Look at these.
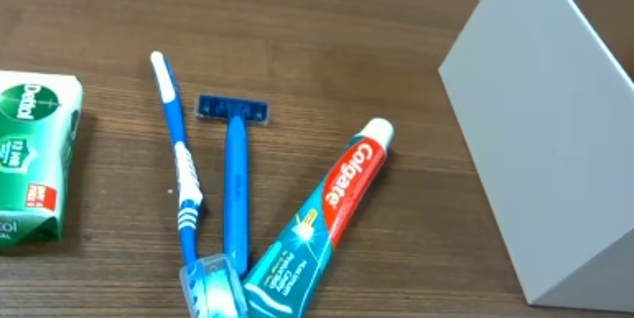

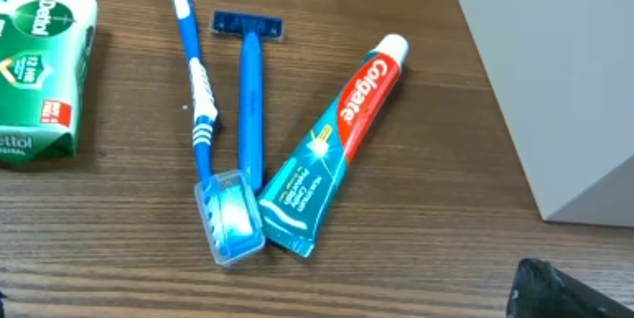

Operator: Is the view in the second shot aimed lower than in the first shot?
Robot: yes
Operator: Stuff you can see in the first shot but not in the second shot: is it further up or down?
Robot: up
